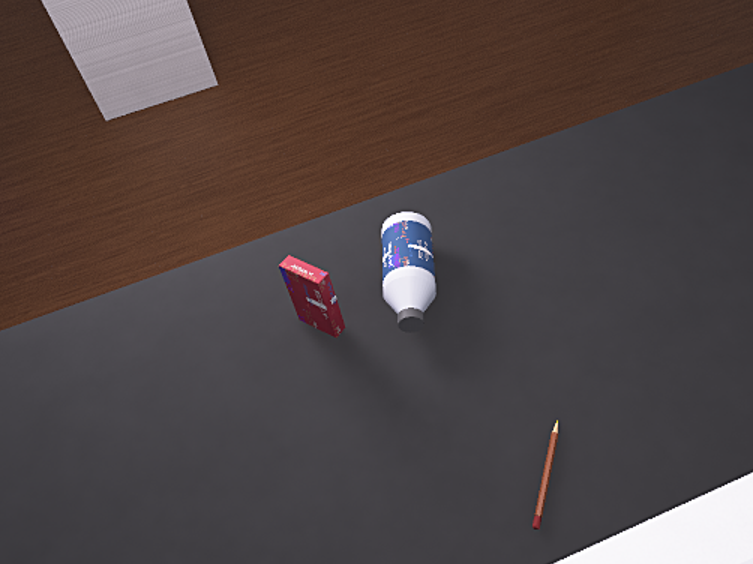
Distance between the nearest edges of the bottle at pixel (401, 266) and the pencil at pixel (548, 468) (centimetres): 18.2
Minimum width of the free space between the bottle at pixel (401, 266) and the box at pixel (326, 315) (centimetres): 5.4
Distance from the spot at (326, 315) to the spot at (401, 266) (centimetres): 10.4
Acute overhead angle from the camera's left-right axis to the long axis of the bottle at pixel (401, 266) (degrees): 90
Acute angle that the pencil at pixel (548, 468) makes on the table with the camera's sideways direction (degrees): 71
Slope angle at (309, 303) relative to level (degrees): 90
